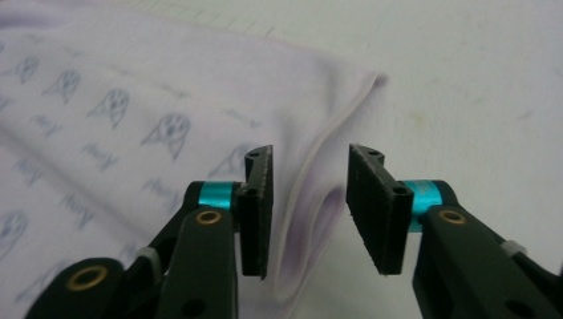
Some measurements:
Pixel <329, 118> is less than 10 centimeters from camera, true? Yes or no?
No
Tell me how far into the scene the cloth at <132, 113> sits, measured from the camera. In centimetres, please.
17.5 centimeters
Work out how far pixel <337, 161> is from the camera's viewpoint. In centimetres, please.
14.6 centimeters
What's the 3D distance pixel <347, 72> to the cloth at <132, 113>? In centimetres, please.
13.5 centimeters
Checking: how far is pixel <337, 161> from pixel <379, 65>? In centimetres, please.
8.3 centimeters
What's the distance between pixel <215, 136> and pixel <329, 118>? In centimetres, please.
6.2 centimeters
